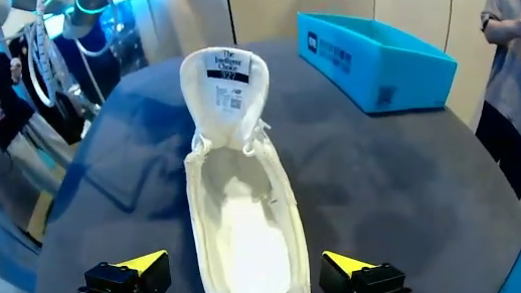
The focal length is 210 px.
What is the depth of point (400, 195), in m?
0.229
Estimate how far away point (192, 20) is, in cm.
135.6
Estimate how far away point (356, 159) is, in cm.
27.9
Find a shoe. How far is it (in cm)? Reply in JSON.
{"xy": [245, 222], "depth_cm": 22.0}
